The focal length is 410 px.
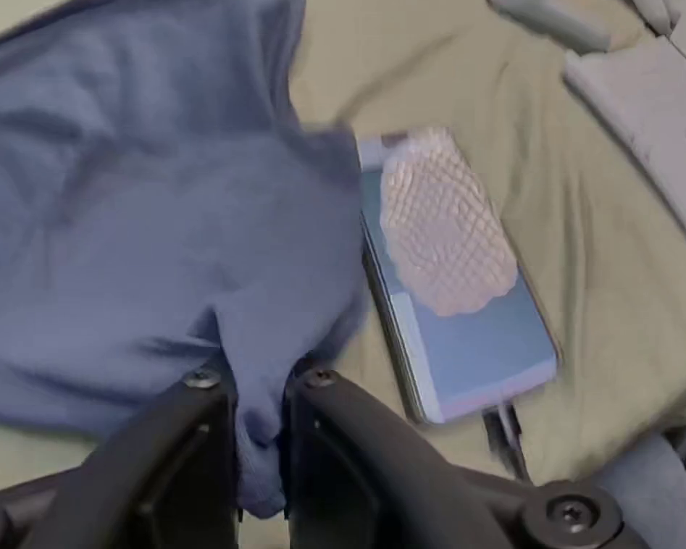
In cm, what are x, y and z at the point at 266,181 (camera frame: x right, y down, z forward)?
(-3.8, -4.6, 19.7)

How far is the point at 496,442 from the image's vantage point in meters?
0.166

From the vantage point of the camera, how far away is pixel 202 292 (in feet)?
0.544

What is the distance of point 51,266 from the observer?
0.168 metres

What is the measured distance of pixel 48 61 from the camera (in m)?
0.264

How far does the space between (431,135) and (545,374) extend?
0.490 ft

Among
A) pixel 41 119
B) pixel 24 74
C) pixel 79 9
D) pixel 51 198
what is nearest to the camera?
pixel 51 198

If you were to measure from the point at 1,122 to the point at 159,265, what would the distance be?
22.0 cm

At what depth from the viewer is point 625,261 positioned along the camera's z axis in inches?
7.96

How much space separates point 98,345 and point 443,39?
12.42 inches

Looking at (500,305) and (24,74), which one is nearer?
(500,305)

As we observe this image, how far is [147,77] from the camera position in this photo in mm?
247

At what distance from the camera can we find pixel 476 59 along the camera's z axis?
0.909 feet

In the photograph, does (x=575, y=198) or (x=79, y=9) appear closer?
(x=575, y=198)

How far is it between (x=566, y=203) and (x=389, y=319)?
12.7 centimetres

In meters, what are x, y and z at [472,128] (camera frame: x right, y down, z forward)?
(0.085, -0.088, 0.244)

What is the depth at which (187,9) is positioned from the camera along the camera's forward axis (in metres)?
0.299

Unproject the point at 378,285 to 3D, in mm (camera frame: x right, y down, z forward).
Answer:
(17, 6, 195)

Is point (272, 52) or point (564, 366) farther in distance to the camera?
point (272, 52)

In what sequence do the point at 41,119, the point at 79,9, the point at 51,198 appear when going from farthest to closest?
the point at 79,9 > the point at 41,119 > the point at 51,198

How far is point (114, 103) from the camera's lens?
0.236m

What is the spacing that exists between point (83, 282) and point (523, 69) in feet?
1.059

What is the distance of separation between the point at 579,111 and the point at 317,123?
0.190 meters
